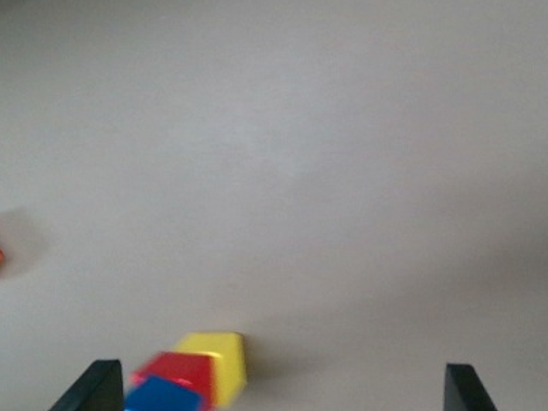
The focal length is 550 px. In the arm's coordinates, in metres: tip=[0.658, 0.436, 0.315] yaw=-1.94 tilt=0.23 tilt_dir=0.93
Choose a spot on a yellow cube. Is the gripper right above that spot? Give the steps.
Yellow cube: pixel (219, 345)
Going straight down, the gripper lands at: (390, 227)
Error right in the picture ≈ -0.148 m
Error up in the picture ≈ -0.105 m
Picture right, in the arm's axes = (cos(yaw), sin(yaw)) = (cos(-1.94), sin(-1.94)) = (-0.361, -0.933)
Picture up, in the arm's axes = (-sin(yaw), cos(yaw)) = (0.933, -0.361)
Move = error right * picture right + error up * picture up = -0.148 * (-0.361, -0.933) + (-0.105) * (0.933, -0.361) = (-0.045, 0.176) m
New position = tip + move = (0.658, 0.436) + (-0.045, 0.176) = (0.613, 0.612) m
Distance to move = sqrt((-0.045)^2 + 0.176^2) = 0.182 m
Lined up (within 0.02 m)? 0.182 >= 0.02, so no
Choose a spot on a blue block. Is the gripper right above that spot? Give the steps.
Blue block: pixel (160, 408)
Going straight down, the gripper lands at: (390, 227)
Error right in the picture ≈ -0.146 m
Error up in the picture ≈ -0.109 m
Picture right, in the arm's axes = (cos(yaw), sin(yaw)) = (cos(-1.94), sin(-1.94)) = (-0.361, -0.933)
Picture up, in the arm's axes = (-sin(yaw), cos(yaw)) = (0.933, -0.361)
Move = error right * picture right + error up * picture up = -0.146 * (-0.361, -0.933) + (-0.109) * (0.933, -0.361) = (-0.049, 0.176) m
New position = tip + move = (0.658, 0.436) + (-0.049, 0.176) = (0.609, 0.612) m
Distance to move = sqrt((-0.049)^2 + 0.176^2) = 0.183 m
Lined up (within 0.02 m)? 0.183 >= 0.02, so no
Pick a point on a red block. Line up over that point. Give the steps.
Red block: pixel (188, 370)
Going straight down, the gripper lands at: (390, 227)
Error right in the picture ≈ -0.149 m
Error up in the picture ≈ -0.103 m
Picture right, in the arm's axes = (cos(yaw), sin(yaw)) = (cos(-1.94), sin(-1.94)) = (-0.361, -0.933)
Picture up, in the arm's axes = (-sin(yaw), cos(yaw)) = (0.933, -0.361)
Move = error right * picture right + error up * picture up = -0.149 * (-0.361, -0.933) + (-0.103) * (0.933, -0.361) = (-0.042, 0.176) m
New position = tip + move = (0.658, 0.436) + (-0.042, 0.176) = (0.616, 0.612) m
Distance to move = sqrt((-0.042)^2 + 0.176^2) = 0.181 m
Lined up to begin with (within 0.02 m)? 0.181 >= 0.02, so no
